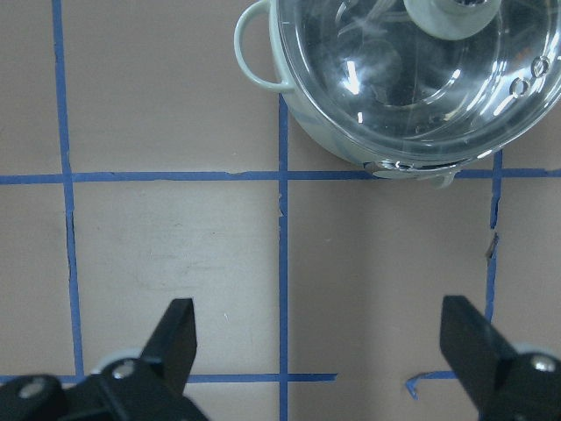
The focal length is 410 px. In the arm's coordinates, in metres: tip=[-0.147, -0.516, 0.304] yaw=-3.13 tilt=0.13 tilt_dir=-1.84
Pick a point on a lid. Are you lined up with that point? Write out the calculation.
Lid: at (412, 94)
Going straight down, the gripper lands at: (295, 222)
Offset right in the picture ≈ 0.105 m
Offset up in the picture ≈ 0.123 m
Picture right, in the arm's axes = (cos(yaw), sin(yaw)) = (cos(-3.13), sin(-3.13)) = (-1.000, -0.012)
Picture up, in the arm's axes = (-sin(yaw), cos(yaw)) = (0.012, -1.000)
Move = offset right · picture right + offset up · picture up = 0.105 · (-1.000, -0.012) + 0.123 · (0.012, -1.000) = (-0.104, -0.124) m
Goal = tip + move = (-0.147, -0.516) + (-0.104, -0.124) = (-0.251, -0.640) m
Length of the move = √((-0.104)² + (-0.124)²) = 0.162 m
Lined up (within 0.02 m)? 0.162 ≥ 0.02, so no
